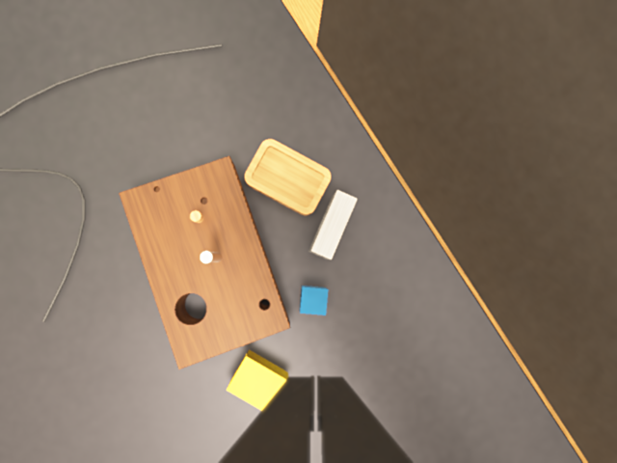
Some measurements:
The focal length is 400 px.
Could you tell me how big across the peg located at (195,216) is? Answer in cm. 1.0 cm
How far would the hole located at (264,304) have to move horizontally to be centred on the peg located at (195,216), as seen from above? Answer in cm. 10.7 cm
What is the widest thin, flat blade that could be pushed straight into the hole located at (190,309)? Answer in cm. 3.1 cm
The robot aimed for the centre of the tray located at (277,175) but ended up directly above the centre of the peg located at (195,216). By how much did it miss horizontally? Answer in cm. 9.9 cm
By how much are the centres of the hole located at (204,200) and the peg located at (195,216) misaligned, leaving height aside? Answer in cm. 1.7 cm
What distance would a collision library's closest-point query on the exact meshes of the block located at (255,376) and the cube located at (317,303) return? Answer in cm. 6.3 cm
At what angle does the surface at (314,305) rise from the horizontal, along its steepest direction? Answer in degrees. 0°
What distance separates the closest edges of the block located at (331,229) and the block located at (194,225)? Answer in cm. 4.4 cm
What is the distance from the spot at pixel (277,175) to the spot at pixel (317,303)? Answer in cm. 14.4 cm
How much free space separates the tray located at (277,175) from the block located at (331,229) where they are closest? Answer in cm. 1.1 cm
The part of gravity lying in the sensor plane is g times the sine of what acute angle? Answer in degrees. 5°
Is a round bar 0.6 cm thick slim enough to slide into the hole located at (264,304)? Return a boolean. true
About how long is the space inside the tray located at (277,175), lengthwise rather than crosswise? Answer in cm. 6.9 cm
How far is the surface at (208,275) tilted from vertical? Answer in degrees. 90°
